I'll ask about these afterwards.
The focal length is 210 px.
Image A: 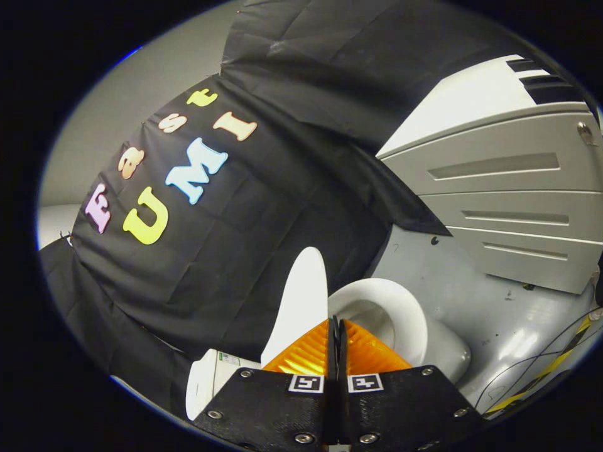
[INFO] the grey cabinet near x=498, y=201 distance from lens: 193 mm
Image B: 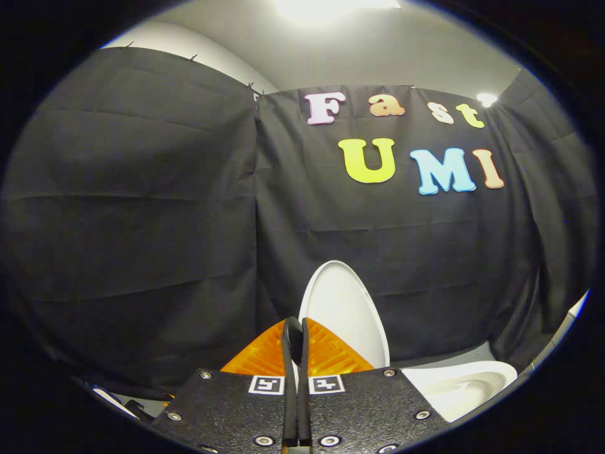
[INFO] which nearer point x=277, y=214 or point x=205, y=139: point x=205, y=139
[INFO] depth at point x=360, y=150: 1069 mm
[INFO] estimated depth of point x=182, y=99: 679 mm
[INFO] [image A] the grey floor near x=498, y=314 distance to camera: 310 mm
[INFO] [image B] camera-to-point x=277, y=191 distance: 1053 mm
